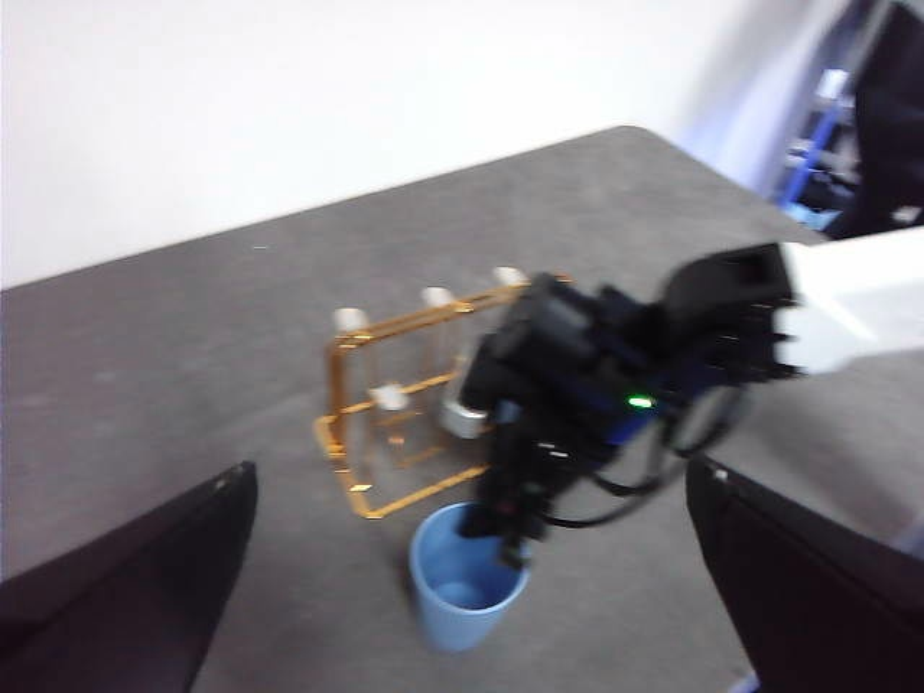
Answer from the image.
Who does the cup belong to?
Can't tell from the photo.
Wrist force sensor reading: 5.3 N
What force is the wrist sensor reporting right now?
5.3 N
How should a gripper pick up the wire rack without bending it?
Grip one of its metal bars gently and lift it straight up, keeping it level.
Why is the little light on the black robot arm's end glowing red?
It's glowing green, not red.
if the hand moves 9.9 in straight ahead, does it still fall short of the gold rack at pixel (340, 391)
yes
Where does the gold rack at pixel (340, 391) sit, left or right, with respect to the gripper? Reply in plain English.
left
